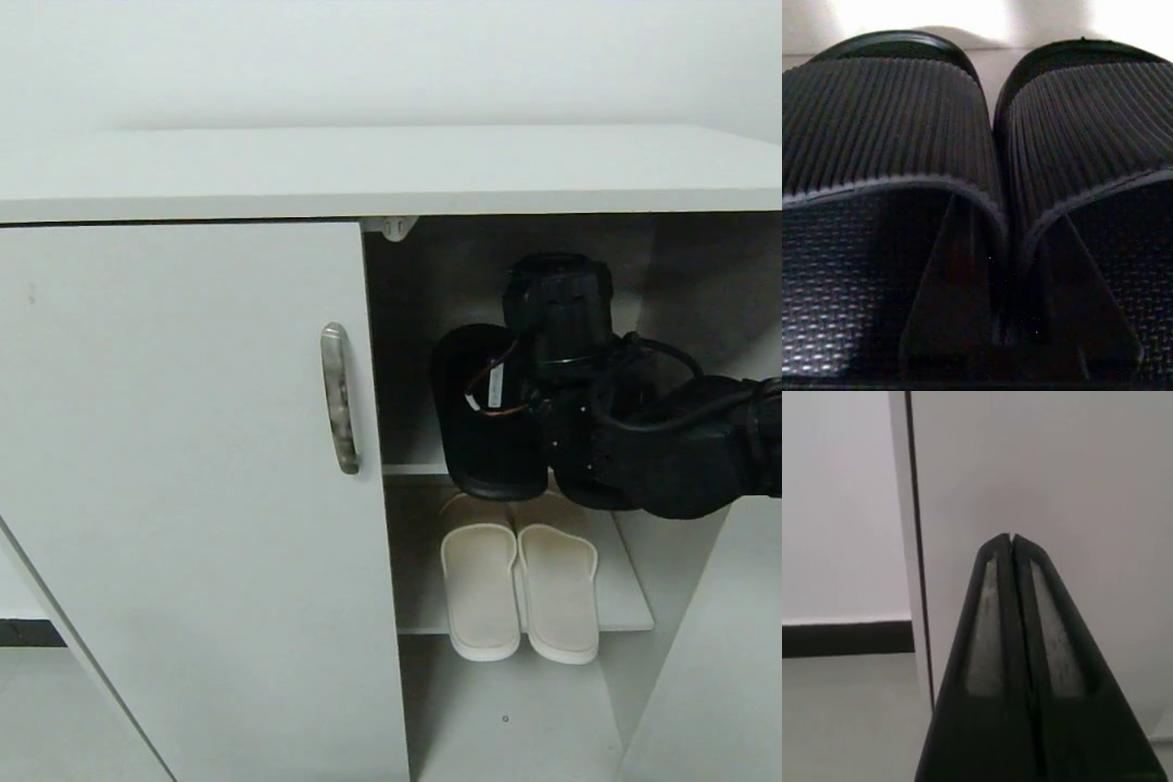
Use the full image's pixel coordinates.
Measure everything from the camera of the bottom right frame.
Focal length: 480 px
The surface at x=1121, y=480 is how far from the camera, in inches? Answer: 13.5 inches
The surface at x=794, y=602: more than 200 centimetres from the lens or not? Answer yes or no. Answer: No
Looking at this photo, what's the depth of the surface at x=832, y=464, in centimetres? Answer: 65.2 centimetres
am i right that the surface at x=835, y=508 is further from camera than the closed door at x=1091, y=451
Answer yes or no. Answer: Yes
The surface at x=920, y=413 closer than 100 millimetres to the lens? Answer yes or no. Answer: No
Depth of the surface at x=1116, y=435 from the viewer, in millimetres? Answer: 317 millimetres
